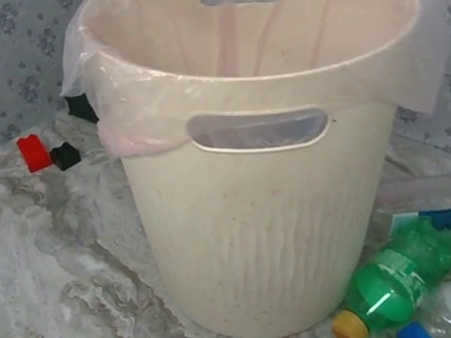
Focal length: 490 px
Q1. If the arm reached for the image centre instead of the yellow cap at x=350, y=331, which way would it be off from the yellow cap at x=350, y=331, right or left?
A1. left

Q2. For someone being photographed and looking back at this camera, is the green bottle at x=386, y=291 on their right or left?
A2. left

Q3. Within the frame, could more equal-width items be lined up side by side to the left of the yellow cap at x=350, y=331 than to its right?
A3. yes

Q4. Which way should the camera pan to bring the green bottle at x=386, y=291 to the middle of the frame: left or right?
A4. right

